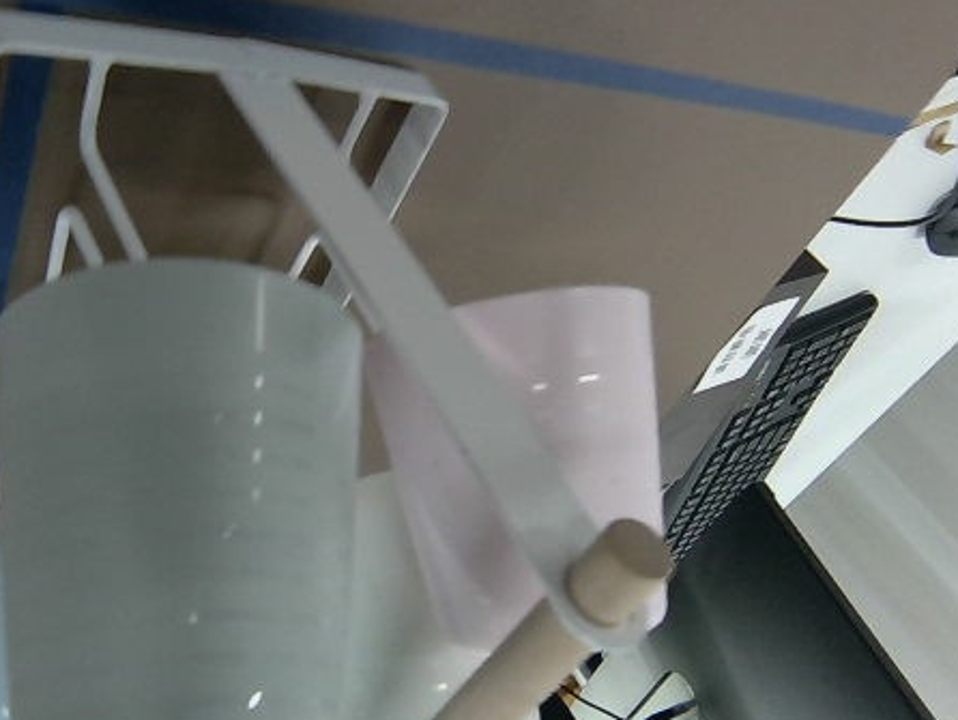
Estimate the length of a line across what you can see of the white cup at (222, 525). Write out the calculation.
True size ≈ 6.4 cm
Opposite edges: (1, 525), (351, 525)
Size in pixels = 351 − 1 = 350 px
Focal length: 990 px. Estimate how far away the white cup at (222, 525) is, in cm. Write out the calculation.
Depth = focal length × true size ÷ size in pixels = 990 × 6.4 ÷ 350 = 18.1 cm
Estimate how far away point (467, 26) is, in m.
0.29
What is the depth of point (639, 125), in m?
0.37
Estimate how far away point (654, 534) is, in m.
0.17
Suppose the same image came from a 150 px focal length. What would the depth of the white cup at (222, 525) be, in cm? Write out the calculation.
Depth = focal length × true size ÷ size in pixels = 150 × 6.4 ÷ 350 = 2.7 cm
